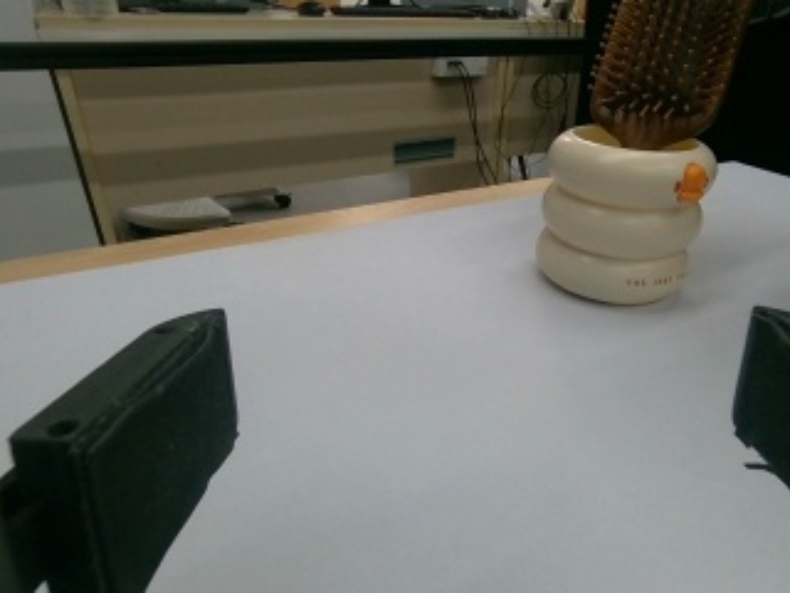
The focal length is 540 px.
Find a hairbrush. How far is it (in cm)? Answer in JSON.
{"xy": [662, 70], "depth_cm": 33.8}
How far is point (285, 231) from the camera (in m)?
0.50
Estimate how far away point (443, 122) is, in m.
1.62
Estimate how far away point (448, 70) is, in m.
1.54
